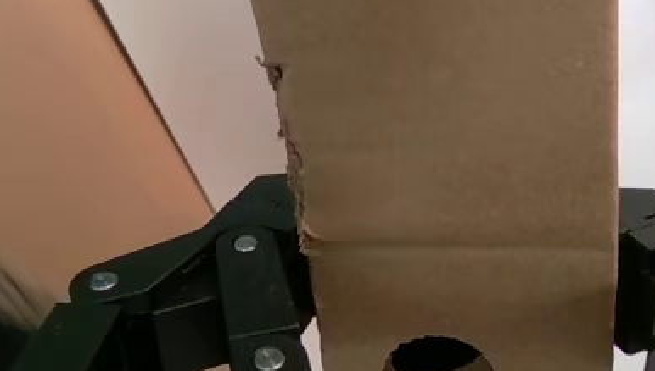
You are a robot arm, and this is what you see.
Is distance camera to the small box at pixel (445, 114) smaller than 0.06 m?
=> No.
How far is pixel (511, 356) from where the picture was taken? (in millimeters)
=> ~133 mm.
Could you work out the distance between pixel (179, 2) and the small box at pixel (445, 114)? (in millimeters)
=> ~265 mm.
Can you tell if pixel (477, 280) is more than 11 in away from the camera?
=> No.
